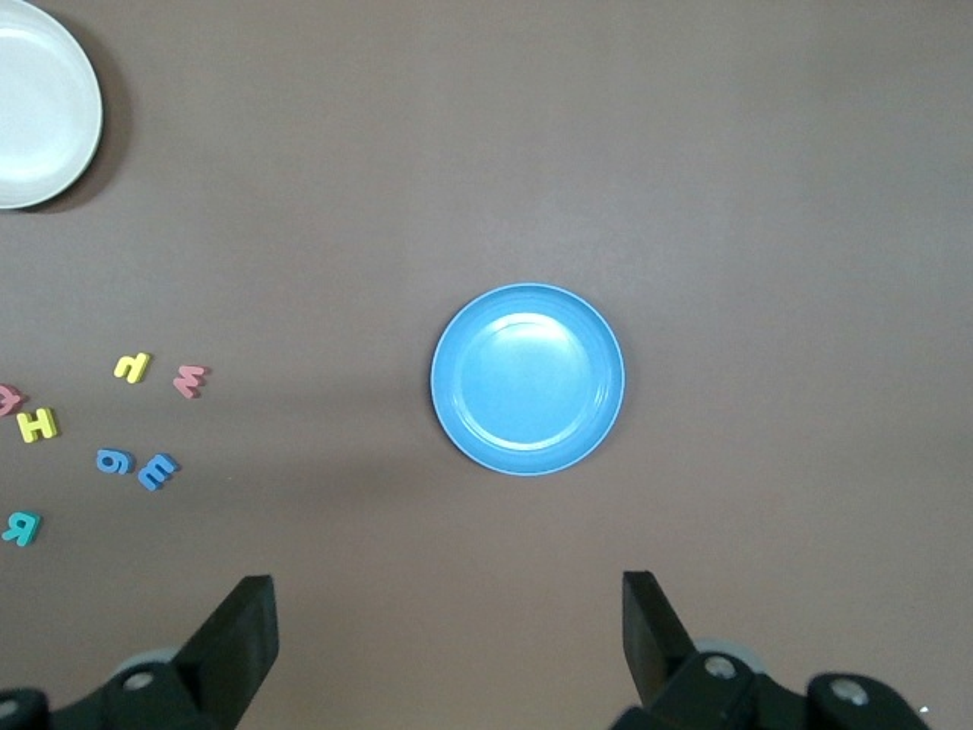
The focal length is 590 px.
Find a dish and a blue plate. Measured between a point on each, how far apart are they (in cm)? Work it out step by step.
Dish: at (49, 84), depth ≈ 57.8 cm
Blue plate: at (528, 368), depth ≈ 61.9 cm
Gap across the image ≈ 55.4 cm
Depth gap = 61.9 - 57.8 = 4.1 cm
Total distance = √(gap across the image² + depth gap²) = √(55.4² + 4.1²) = 55.6 cm
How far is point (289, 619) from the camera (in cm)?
64.0
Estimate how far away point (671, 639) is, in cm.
11.5
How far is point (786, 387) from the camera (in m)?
0.634
